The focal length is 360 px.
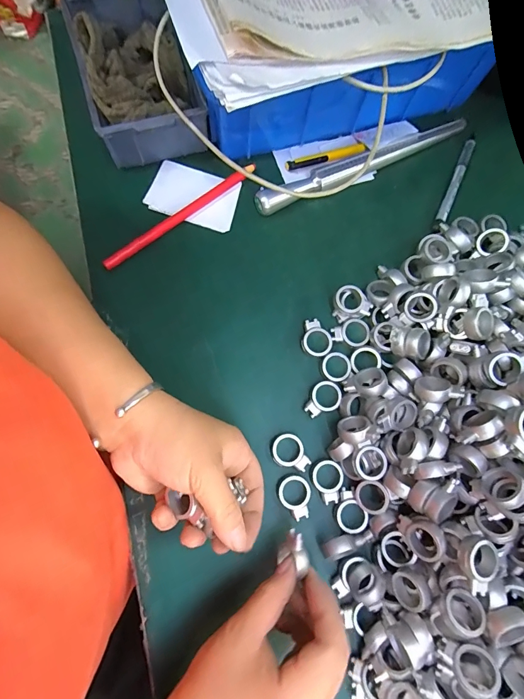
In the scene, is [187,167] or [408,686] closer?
[408,686]

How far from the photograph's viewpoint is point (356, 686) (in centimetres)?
26.7

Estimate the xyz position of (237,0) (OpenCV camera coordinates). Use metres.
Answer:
(-0.016, -0.227, 0.237)

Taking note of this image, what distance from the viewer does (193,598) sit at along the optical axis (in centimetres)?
28.2

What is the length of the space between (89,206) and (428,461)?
359 millimetres

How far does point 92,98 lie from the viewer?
0.295 meters

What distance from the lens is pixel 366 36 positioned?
0.870 ft

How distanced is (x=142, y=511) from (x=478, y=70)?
491mm

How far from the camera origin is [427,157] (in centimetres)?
37.4

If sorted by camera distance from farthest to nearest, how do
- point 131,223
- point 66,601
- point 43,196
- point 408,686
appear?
point 43,196
point 131,223
point 408,686
point 66,601

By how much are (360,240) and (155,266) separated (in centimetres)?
19.5

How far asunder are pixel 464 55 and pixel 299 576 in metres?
0.445

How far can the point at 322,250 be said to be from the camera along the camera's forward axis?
34.2cm

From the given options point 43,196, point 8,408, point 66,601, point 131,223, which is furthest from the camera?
point 43,196

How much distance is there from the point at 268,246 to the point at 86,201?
17.4cm

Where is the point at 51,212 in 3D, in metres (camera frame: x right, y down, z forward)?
(-0.685, -0.445, 1.183)

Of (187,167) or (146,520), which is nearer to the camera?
(146,520)

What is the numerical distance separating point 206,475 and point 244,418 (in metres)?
0.097

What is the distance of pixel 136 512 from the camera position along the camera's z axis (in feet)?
0.939

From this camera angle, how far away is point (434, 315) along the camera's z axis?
0.306m

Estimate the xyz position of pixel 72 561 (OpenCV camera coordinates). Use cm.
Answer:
(-10.7, 11.9, 20.4)

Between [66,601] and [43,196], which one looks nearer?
[66,601]

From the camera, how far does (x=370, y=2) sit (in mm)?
279
